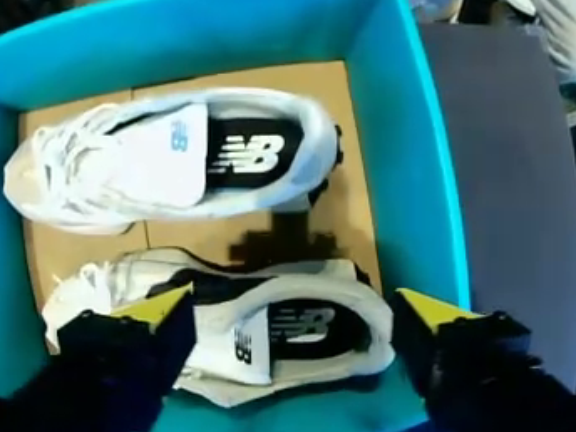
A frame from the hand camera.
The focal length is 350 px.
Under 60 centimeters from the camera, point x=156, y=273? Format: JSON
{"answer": true}
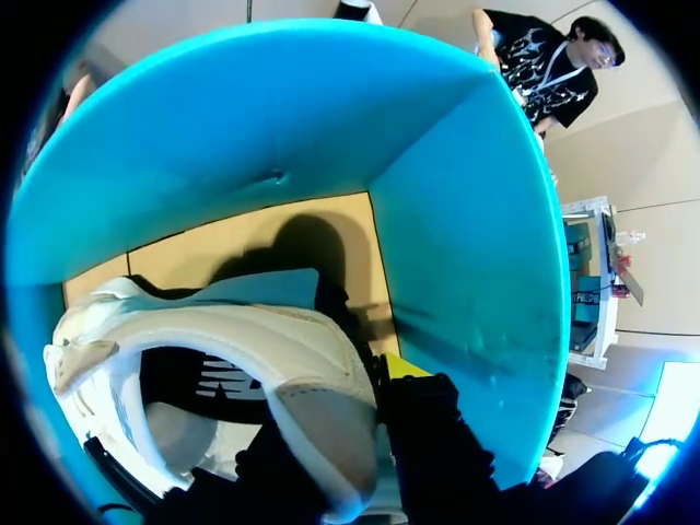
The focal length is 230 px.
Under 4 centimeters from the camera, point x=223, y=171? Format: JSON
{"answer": false}
